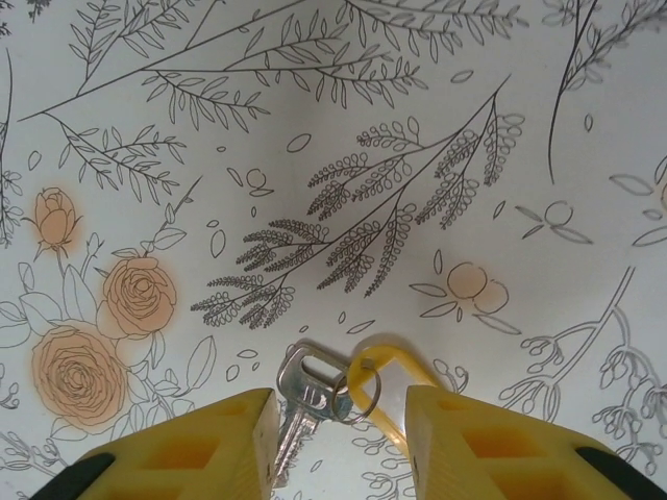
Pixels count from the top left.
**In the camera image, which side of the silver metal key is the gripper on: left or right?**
Right

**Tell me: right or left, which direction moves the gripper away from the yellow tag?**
Left

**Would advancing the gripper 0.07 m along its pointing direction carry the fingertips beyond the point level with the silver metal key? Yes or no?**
Yes

